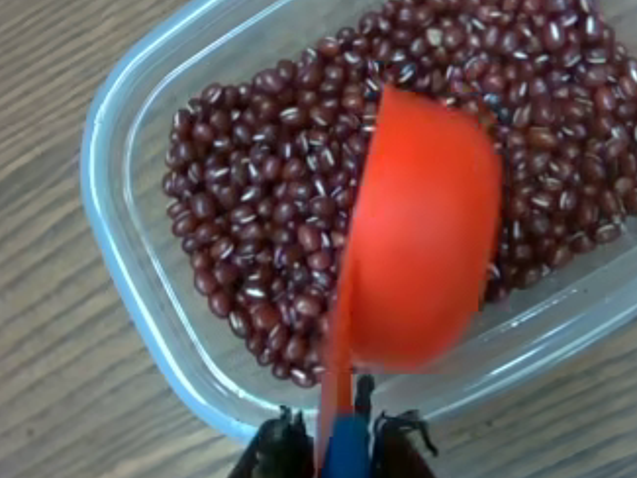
Along the viewing direction, how far away is pixel [277, 167] (mm)? Return JSON.
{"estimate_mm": 179}
Along the viewing direction, how far away is the adzuki beans @ [245, 216] (mm)? Return JSON.
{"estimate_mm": 181}
Along the viewing direction, how far away is pixel [163, 302] (mm)? Return JSON.
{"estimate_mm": 157}
Along the viewing direction, how far away is pixel [191, 426] (mm)? Return JSON.
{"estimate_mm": 231}
Along the viewing direction, how far away is pixel [414, 259] (mm)? Return JSON.
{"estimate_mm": 117}
Along the viewing direction, how far away is pixel [106, 0] (mm)? Return JSON.
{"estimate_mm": 247}
